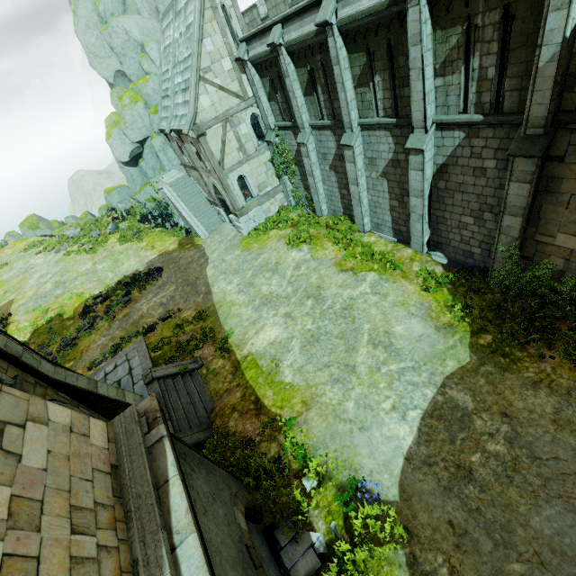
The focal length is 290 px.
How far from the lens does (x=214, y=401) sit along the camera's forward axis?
11.8 metres

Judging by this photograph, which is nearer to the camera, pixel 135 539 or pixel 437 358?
pixel 135 539

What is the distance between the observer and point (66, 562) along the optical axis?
10.3 feet

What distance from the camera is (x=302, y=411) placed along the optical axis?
9930mm

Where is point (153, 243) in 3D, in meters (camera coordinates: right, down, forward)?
(-12.21, -4.04, 26.12)

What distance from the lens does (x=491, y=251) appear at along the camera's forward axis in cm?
1123

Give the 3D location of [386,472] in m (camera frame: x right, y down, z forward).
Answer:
(2.80, 5.25, 8.17)

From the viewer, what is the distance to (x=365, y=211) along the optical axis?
15617 mm

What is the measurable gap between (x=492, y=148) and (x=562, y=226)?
3261 millimetres

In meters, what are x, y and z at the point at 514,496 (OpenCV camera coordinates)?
(5.53, 5.09, 7.03)

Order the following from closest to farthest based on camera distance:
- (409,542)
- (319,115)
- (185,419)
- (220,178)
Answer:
(409,542)
(185,419)
(319,115)
(220,178)

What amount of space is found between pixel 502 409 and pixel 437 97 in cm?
1019

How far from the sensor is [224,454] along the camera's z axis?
9.62 metres

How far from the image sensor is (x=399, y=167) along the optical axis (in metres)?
12.6

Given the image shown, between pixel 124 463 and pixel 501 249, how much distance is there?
12003 millimetres

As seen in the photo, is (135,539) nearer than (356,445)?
Yes

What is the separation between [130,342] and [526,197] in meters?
19.2

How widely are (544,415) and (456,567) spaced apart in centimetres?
455

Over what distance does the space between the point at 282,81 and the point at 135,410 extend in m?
17.0

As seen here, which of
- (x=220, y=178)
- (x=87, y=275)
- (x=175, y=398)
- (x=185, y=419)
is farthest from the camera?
(x=87, y=275)

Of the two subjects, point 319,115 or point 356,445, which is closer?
point 356,445

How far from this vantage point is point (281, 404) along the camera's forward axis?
10398 millimetres

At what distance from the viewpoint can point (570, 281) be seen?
9.30m
